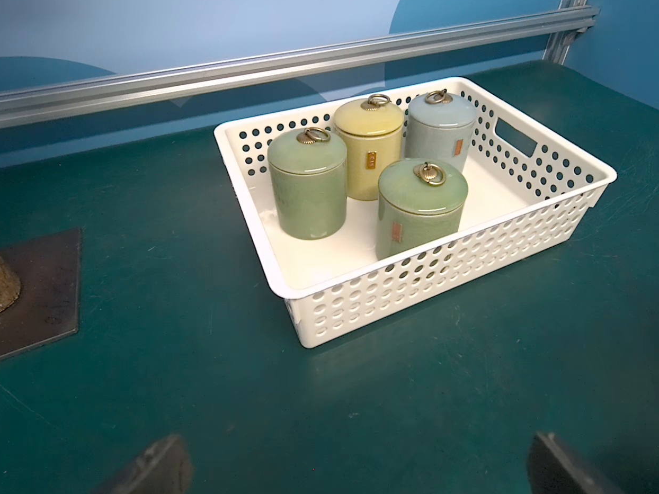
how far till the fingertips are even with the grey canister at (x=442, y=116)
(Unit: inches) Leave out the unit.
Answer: 13.8
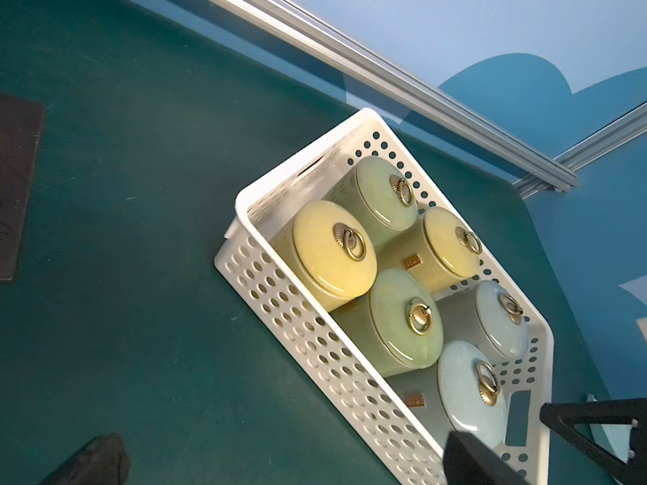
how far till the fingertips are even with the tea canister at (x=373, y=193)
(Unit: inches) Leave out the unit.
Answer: 8.8
